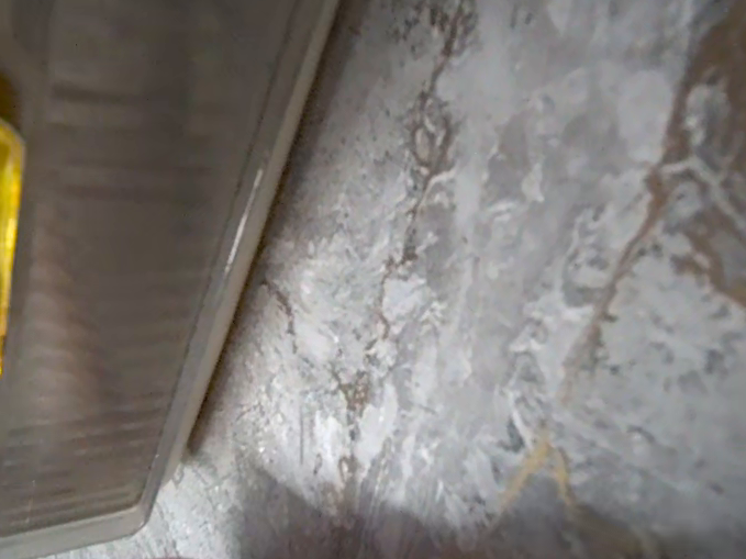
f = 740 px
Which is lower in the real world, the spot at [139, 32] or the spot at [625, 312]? The spot at [625, 312]
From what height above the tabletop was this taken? Roughly 7.2cm
